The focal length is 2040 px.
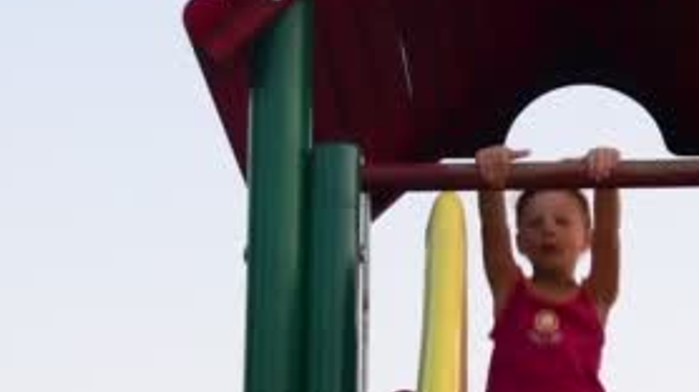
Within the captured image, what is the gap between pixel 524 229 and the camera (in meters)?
6.03

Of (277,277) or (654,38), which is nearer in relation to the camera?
(277,277)

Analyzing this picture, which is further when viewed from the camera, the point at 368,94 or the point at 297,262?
the point at 368,94

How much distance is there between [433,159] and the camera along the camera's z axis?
752 cm

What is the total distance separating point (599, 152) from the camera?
5626 millimetres

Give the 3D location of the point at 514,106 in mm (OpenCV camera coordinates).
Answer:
(614, -334, 7596)

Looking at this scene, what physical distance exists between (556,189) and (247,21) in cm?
101

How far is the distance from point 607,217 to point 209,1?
1.34 meters

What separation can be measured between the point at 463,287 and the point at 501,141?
2.09 m

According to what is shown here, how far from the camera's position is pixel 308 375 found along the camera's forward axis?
539 centimetres

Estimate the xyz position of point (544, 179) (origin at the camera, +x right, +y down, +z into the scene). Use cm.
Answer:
(54, -5, 564)

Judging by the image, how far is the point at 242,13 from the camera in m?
5.76

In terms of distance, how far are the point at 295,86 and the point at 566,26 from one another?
1946 millimetres

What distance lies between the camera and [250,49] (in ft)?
19.0

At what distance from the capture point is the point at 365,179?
18.5 ft

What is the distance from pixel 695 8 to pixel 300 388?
7.82 ft

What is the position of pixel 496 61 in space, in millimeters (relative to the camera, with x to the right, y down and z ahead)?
(536, -491, 7422)

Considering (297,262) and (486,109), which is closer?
(297,262)

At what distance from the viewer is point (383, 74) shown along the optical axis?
6947 mm

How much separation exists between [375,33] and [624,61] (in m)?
1.21

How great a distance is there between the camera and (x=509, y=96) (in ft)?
24.9
